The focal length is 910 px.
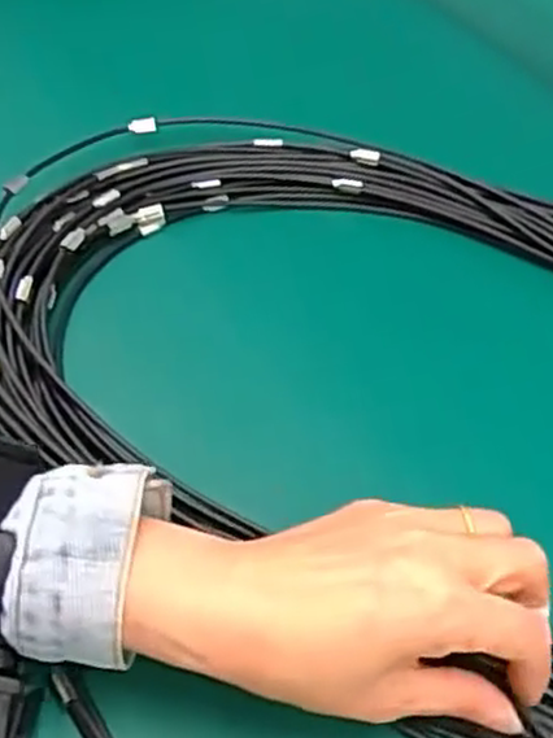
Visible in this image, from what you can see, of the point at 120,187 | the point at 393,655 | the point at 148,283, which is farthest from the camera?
the point at 148,283

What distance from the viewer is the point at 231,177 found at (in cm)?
54.6

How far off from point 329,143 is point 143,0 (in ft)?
1.055

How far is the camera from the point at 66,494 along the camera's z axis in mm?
329

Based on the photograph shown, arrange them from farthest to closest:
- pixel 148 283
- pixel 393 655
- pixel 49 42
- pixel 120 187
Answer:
1. pixel 49 42
2. pixel 148 283
3. pixel 120 187
4. pixel 393 655

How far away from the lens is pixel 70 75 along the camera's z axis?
0.753 metres

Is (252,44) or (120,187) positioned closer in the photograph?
(120,187)

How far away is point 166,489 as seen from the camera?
1.192 ft

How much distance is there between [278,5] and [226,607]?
0.621m

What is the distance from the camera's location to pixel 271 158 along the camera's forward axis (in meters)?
0.554

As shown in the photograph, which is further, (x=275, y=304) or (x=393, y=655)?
(x=275, y=304)

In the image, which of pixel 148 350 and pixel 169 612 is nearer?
pixel 169 612

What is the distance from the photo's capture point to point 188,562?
12.93 inches

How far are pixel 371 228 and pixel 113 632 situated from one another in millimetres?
313

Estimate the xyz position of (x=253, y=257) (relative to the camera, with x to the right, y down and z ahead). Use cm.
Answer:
(-1.4, -7.1, 56.4)

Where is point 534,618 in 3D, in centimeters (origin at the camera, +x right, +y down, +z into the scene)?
(9.1, 8.7, 33.2)

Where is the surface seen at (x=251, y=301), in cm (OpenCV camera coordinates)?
(-1.7, -4.4, 58.3)

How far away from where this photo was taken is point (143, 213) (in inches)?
20.63

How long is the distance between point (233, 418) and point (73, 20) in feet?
1.247

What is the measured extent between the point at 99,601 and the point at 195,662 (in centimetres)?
3.9

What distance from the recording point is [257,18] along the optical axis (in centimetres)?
78.7

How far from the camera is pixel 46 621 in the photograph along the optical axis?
31.4cm

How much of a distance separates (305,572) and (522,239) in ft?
0.905
